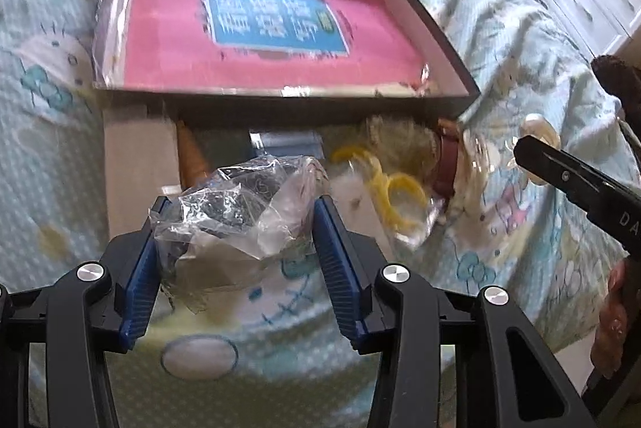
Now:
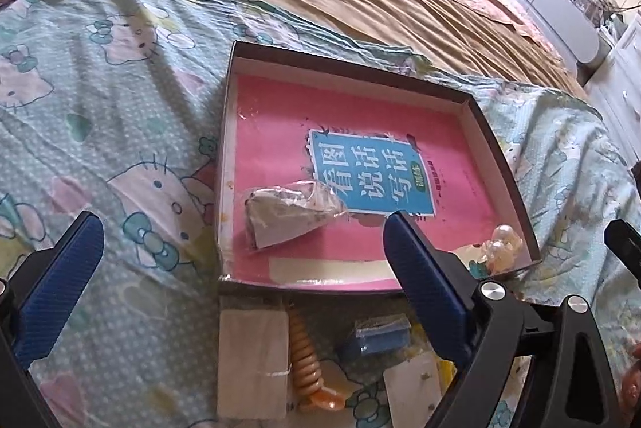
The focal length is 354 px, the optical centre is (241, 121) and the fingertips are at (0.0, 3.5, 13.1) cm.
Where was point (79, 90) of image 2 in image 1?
out of view
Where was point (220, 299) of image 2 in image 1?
[104, 117]
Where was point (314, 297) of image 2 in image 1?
[203, 110]
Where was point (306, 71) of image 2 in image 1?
out of view
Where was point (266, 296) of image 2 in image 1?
[149, 106]
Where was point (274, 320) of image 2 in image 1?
[161, 129]
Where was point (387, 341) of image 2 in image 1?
[294, 153]
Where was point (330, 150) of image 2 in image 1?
[226, 1]
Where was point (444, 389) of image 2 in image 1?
[385, 221]
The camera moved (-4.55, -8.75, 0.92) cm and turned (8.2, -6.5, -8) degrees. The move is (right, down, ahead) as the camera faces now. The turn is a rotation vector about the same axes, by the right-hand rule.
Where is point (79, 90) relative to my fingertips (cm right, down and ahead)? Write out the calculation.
In image 1: out of view, so can't triangulate
Depth by eye ≈ 30.5 cm
Right of the camera ≈ -15.0 cm
Down from the camera ≈ -2.9 cm
From the fingertips = (right, down, depth) - fingertips = (-15.0, -2.9, 30.5) - (0.0, 3.5, 13.1) = (-15.0, -6.4, 17.4) cm
If I closed now, would that point be between the fingertips? no
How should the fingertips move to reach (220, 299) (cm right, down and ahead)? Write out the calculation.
In image 1: (104, 117)
Lens distortion: too large to triangulate
Depth by eye ≈ 18.9 cm
Right of the camera ≈ -1.2 cm
Down from the camera ≈ 10.5 cm
From the fingertips = (right, down, depth) - fingertips = (-1.2, 10.5, 18.9) - (0.0, 3.5, 13.1) = (-1.2, 7.0, 5.8) cm
If I closed now, would that point be between the fingertips? no
